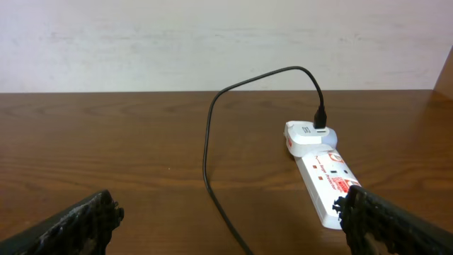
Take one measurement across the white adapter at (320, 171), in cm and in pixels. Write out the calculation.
True size ~ 6.5 cm
Edge pixels: (303, 180), (344, 161)
Size in the image = sqrt((344 - 303)**2 + (180 - 161)**2) = 45 px
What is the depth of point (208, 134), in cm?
38.6
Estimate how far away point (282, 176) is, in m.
0.33
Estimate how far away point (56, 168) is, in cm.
36.1
